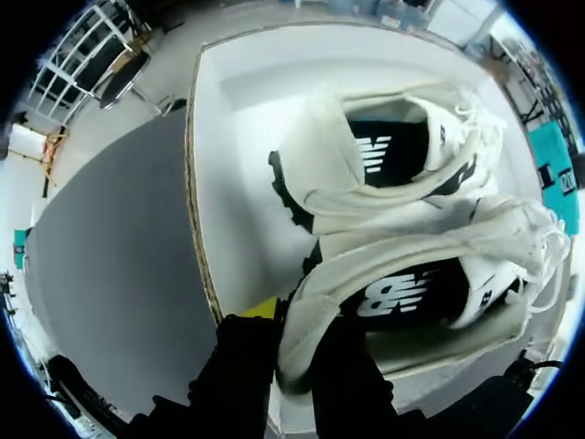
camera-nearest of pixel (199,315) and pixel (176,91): pixel (199,315)
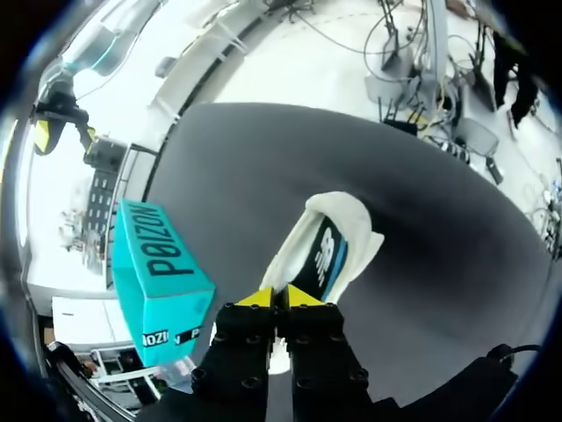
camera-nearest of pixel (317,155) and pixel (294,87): pixel (317,155)
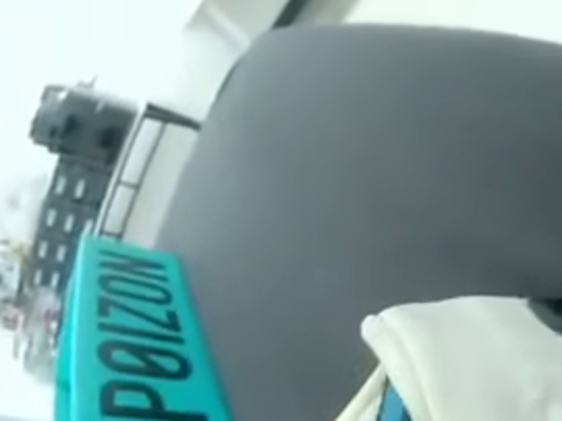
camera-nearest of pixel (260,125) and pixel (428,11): pixel (260,125)
